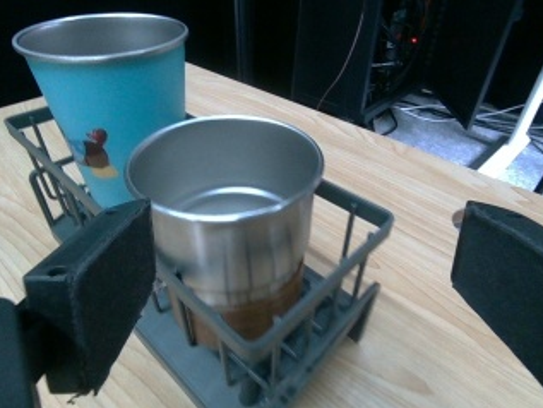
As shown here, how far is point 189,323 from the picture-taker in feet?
0.559

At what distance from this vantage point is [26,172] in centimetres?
37.0

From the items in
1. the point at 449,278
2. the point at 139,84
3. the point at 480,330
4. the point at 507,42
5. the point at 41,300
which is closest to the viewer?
the point at 41,300

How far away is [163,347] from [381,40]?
173.5cm

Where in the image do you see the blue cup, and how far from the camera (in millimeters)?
[105, 88], 169 millimeters

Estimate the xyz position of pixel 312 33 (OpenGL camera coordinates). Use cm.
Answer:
(16.5, 68.5, -149.3)

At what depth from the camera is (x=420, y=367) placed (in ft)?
0.712

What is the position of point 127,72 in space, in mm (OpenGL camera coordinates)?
(-66, 60, -169)

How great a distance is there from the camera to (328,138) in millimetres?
436

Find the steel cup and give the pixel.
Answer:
(235, 215)

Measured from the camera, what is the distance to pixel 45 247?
0.941ft

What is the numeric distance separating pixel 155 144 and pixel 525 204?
0.335 metres

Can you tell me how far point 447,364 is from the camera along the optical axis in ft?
0.717

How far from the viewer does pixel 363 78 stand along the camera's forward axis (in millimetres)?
1525

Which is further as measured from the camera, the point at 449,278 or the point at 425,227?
the point at 425,227

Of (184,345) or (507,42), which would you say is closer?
(184,345)

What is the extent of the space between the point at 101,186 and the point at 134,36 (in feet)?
0.308

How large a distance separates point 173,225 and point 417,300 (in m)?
0.194

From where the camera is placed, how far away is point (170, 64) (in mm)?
184
